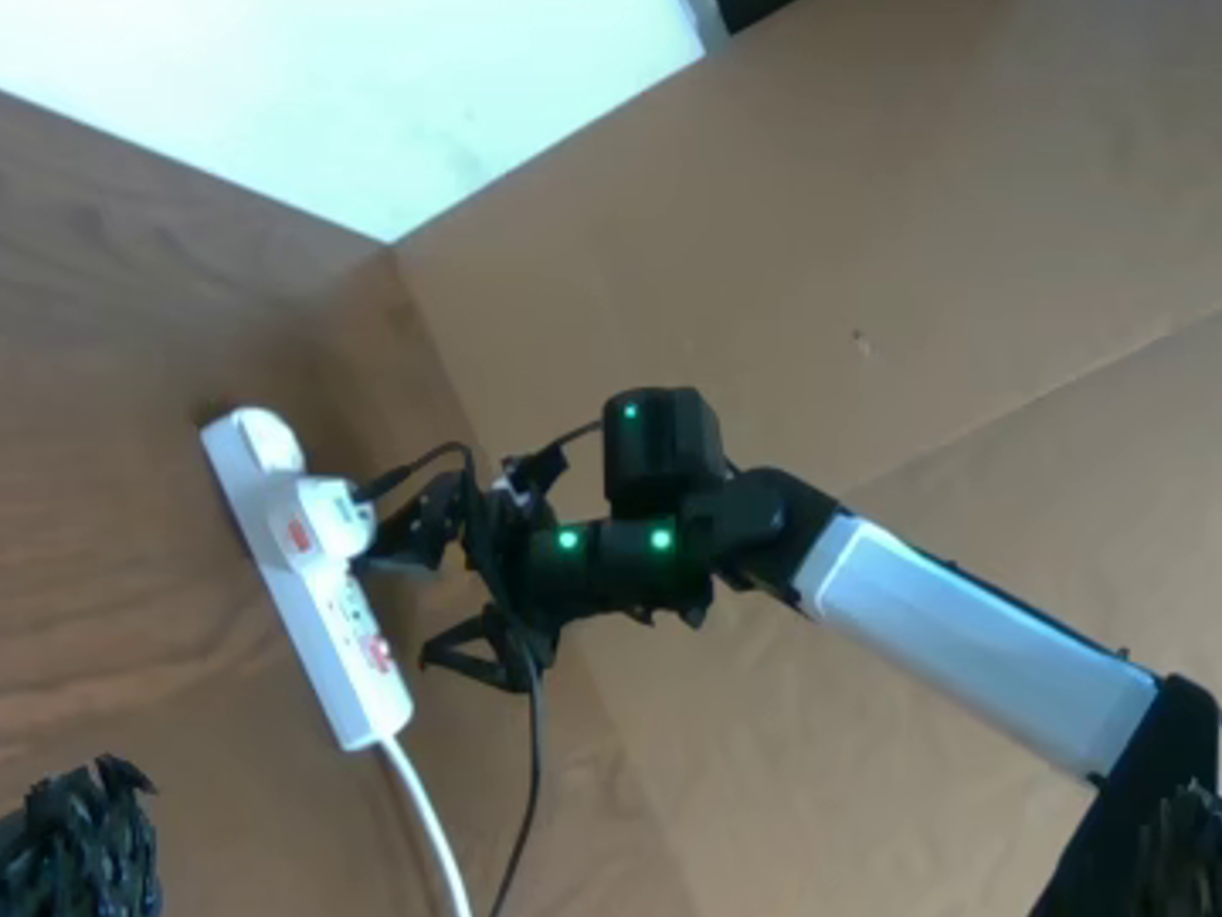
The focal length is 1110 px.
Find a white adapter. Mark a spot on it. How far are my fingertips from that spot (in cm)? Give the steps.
Where the fingertips would meet: pixel (637, 848), depth ≈ 9.5 cm
White adapter: pixel (307, 524), depth ≈ 61.0 cm
Forward = object depth − fingertip depth = 61.0 − 9.5 = 51.5 cm
Right of the fingertips ≈ -18.8 cm
Down from the fingertips ≈ 0.3 cm
Total distance = √(forward² + right² + down²) = √(51.5² + (-18.8)² + 0.3²) = 54.8 cm
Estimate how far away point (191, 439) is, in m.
0.630
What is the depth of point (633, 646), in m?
1.036
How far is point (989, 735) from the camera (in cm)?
95.1
